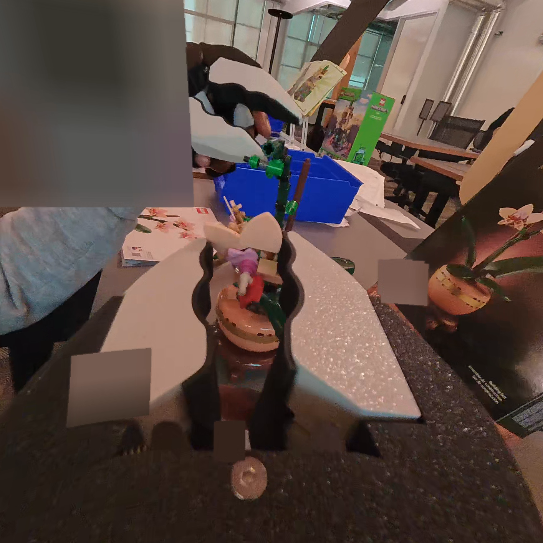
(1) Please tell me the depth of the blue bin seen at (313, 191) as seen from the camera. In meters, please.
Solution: Its depth is about 0.635 meters.
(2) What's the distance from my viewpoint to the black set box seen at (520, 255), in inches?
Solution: Roughly 11.9 inches.
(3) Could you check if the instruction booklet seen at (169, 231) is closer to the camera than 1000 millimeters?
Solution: yes
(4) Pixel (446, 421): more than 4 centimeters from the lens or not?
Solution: yes
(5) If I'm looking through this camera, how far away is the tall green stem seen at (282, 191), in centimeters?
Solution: Depth: 21.6 centimeters.
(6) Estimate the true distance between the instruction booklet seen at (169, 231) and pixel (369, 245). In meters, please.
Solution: I get 0.401 meters.
